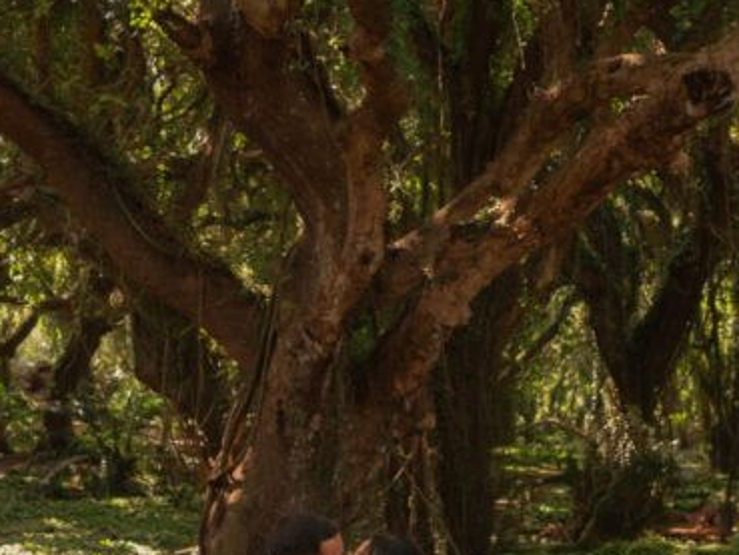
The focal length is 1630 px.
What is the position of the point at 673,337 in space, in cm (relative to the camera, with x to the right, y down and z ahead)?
(328, 64, 1770)

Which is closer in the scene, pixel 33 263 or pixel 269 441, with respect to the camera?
pixel 269 441

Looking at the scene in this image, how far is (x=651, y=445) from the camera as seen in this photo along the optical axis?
17.8m

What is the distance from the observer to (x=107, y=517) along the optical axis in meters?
18.9

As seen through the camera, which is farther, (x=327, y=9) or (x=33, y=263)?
(x=33, y=263)

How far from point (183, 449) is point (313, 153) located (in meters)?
5.21

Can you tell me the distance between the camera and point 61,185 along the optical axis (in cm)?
1164

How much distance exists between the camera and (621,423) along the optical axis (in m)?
17.8

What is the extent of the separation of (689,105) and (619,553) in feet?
26.1

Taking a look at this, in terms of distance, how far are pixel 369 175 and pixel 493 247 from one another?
1.05 m

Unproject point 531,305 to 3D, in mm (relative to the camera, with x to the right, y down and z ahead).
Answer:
(1482, 253, 14997)

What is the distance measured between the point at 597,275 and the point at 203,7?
667 centimetres

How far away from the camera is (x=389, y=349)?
1155 cm

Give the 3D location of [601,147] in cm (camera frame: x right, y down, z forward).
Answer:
(144, -81, 1014)

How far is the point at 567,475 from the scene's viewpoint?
823 inches

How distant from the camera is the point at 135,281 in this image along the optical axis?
39.3ft

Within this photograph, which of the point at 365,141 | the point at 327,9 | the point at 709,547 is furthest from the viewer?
the point at 709,547

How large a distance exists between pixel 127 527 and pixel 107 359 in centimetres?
1022

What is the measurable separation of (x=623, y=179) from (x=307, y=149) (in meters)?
2.40

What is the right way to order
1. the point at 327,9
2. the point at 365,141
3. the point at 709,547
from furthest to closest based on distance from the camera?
the point at 709,547 > the point at 327,9 > the point at 365,141

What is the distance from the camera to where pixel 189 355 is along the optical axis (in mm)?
14890

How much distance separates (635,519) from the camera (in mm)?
17979
